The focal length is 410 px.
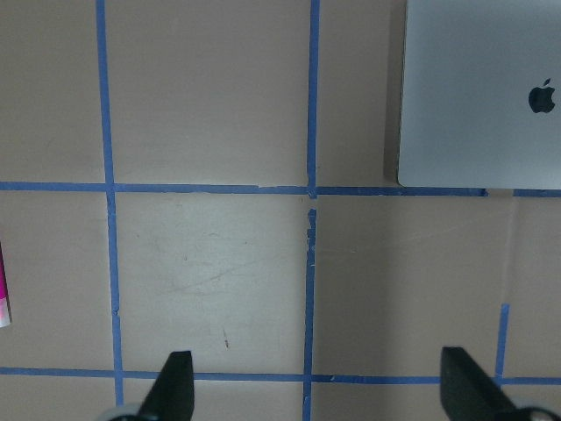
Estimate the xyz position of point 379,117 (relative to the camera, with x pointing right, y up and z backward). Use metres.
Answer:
(0.112, 0.109, -0.468)

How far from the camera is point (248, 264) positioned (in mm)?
497

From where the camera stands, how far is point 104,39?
460 mm

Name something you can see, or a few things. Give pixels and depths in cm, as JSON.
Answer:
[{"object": "pen", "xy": [4, 299], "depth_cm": 50.5}, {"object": "notebook", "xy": [481, 88], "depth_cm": 45.2}]

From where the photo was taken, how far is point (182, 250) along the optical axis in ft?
1.626

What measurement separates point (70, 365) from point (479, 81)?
1.974 feet

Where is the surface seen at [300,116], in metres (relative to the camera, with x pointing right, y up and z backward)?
(0.020, 0.111, -0.470)

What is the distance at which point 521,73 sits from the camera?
1.467 feet

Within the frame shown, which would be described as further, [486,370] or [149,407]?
[486,370]

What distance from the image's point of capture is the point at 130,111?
1.548ft

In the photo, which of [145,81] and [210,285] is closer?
[145,81]

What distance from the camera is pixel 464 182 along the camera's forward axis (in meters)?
0.469

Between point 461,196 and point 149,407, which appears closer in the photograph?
point 149,407

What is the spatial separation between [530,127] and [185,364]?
470 millimetres

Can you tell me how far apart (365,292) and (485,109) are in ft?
0.825

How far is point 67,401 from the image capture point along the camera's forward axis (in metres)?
0.529

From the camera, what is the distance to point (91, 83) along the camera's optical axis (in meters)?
0.467

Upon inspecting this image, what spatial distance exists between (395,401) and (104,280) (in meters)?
0.398
